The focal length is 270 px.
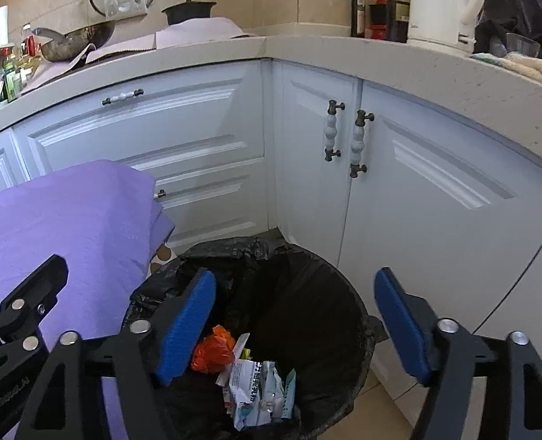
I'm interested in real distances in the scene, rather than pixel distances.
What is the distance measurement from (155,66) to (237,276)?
22.00 inches

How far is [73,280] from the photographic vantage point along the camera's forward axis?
203mm

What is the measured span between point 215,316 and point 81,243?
21.7 cm

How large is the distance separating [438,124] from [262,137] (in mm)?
605

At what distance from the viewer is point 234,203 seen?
36.42 inches

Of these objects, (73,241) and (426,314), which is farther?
(73,241)

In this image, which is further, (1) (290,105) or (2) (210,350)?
(1) (290,105)

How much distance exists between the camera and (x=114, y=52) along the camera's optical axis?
0.534m

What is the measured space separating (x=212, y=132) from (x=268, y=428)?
0.721 m

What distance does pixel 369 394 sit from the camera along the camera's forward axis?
24.02 inches

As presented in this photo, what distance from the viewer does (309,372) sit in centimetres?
29.9

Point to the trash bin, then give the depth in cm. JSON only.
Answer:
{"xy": [351, 315], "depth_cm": 26.5}

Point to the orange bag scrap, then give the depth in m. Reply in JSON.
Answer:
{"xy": [214, 352], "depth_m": 0.301}

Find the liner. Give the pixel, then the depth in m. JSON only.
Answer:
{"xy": [225, 252], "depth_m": 0.340}

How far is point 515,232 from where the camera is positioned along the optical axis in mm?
195

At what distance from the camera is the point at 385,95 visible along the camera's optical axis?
331 mm

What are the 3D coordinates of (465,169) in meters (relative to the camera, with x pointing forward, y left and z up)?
(0.245, -0.222, 0.055)

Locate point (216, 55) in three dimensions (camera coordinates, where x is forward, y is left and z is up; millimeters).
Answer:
(592, 151, 420)

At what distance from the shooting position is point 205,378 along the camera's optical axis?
0.316 metres

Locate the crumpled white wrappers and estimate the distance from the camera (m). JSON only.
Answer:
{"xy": [253, 391], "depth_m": 0.284}

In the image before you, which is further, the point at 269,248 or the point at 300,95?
the point at 300,95
